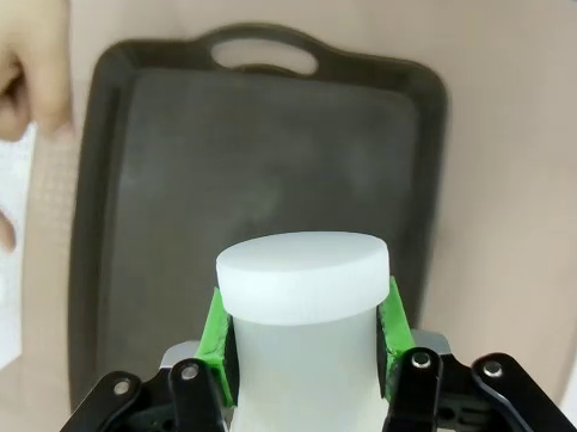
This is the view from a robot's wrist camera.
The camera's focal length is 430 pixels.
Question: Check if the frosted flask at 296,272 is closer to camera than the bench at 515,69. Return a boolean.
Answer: true

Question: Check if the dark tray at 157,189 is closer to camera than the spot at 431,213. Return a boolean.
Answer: false

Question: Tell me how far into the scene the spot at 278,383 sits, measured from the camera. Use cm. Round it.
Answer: 13cm

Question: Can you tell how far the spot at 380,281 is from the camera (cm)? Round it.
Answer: 13cm

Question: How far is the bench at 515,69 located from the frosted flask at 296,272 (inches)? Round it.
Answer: 12in

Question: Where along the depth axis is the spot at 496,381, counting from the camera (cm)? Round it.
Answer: 10cm

